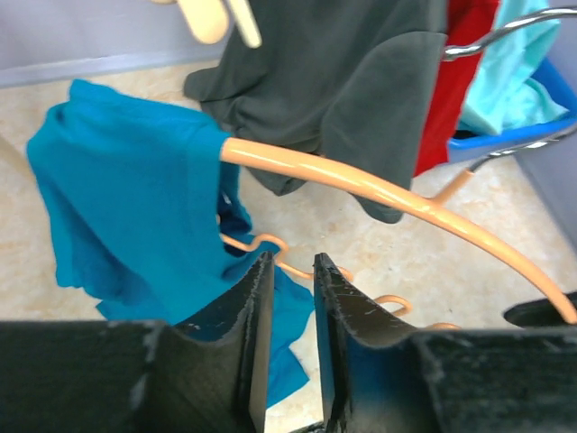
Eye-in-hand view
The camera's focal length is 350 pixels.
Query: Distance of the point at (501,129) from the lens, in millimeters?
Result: 611 mm
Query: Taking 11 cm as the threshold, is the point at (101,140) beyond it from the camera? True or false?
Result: True
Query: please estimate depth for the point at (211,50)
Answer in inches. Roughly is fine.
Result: 30 in
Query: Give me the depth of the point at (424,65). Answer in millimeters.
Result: 250 mm
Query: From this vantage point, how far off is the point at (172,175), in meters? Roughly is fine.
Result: 0.17 m
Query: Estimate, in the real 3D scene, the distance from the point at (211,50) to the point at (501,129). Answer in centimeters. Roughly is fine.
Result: 59 cm
